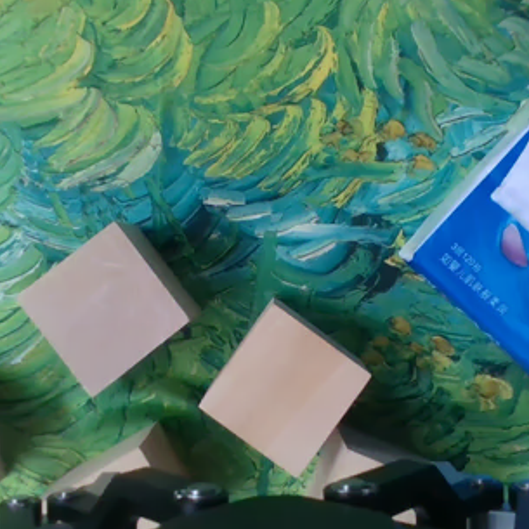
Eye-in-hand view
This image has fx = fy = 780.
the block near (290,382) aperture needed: 5.8 cm.
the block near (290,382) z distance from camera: 36.9 cm.
